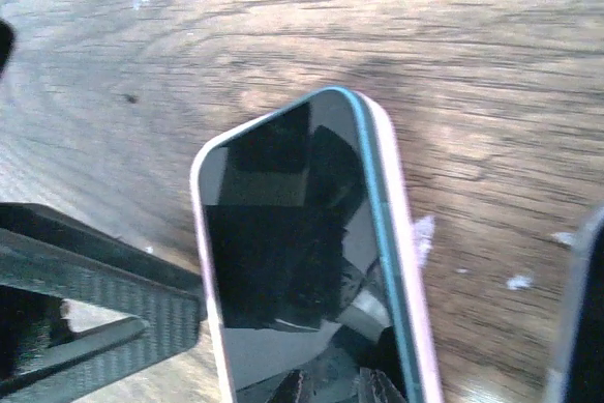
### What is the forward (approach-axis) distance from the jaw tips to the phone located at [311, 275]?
It's 3 cm.

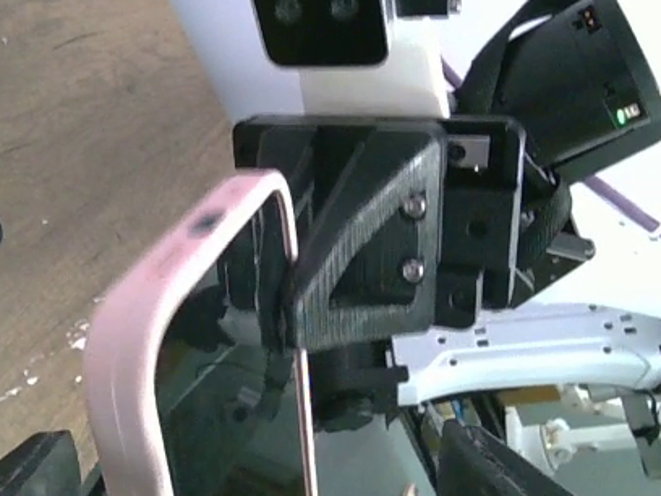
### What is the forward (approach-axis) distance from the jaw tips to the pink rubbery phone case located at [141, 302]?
It's 1 cm.

